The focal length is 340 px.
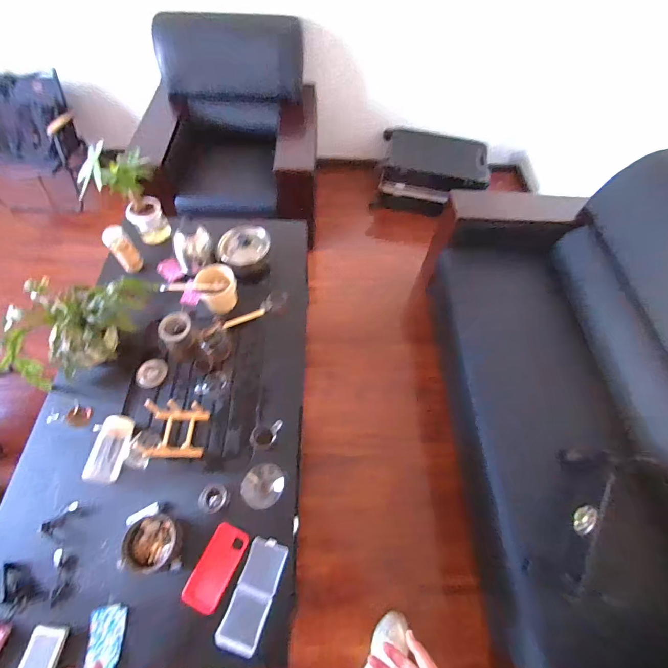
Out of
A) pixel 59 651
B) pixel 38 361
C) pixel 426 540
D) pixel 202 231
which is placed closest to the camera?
pixel 59 651

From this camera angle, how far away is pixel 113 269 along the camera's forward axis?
1.179m

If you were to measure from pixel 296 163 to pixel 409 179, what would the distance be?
2.276ft

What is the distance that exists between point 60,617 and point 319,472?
1.355 meters

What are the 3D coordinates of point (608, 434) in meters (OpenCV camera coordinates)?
(0.992, 0.363, 1.220)

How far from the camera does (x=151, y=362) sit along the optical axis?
0.992m

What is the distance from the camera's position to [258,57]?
5.546ft

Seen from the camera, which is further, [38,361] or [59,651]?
[38,361]

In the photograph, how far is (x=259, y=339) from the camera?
3.703 feet

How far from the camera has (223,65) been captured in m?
1.709

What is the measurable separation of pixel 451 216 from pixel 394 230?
2.411ft

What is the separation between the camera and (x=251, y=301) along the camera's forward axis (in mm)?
1148

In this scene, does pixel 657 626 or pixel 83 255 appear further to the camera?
pixel 83 255

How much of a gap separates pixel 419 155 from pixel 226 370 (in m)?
1.937

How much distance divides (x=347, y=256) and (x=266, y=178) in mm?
685

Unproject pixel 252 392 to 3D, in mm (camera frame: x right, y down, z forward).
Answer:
(-232, 165, 961)

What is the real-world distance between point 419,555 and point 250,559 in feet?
4.058

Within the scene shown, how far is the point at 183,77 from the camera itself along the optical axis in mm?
1734

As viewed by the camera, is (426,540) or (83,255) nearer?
(426,540)

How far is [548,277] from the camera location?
1.506 m

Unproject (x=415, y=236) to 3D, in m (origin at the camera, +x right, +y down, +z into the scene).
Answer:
(0.524, -0.633, 2.184)

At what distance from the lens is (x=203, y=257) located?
3.686 feet

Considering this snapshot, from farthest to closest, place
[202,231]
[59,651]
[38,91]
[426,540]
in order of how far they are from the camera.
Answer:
[38,91] → [426,540] → [202,231] → [59,651]
